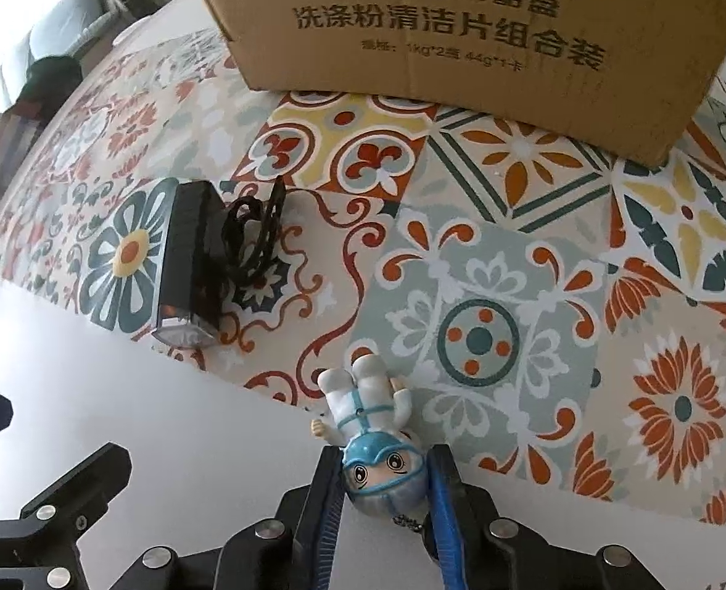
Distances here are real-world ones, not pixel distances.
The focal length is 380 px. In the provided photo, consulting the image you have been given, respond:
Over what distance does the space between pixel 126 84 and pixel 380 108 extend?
292mm

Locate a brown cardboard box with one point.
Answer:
(491, 23)

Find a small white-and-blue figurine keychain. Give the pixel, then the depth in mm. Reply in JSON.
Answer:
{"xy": [367, 431], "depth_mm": 106}

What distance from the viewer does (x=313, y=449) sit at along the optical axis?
0.127 m

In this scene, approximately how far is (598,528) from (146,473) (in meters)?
0.186

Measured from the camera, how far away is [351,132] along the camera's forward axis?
0.181m

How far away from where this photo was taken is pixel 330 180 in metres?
0.171

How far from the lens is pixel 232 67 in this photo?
0.237m

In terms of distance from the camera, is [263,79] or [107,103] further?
[107,103]

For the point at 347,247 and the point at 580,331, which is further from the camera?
the point at 347,247

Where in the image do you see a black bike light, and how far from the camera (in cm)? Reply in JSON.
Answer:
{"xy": [195, 264], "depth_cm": 13.7}

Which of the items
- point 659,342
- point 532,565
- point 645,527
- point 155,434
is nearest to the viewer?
point 532,565

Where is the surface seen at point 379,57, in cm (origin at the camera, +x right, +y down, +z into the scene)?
(0.6, -11.6, 15.7)

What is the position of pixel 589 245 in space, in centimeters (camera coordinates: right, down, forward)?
(9.3, -2.4, 13.7)

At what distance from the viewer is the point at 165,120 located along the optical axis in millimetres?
228

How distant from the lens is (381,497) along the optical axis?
92 millimetres

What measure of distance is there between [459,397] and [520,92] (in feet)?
0.449

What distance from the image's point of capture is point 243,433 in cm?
13.4

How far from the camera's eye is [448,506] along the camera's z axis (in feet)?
0.253

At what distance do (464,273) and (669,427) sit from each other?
10.3 centimetres
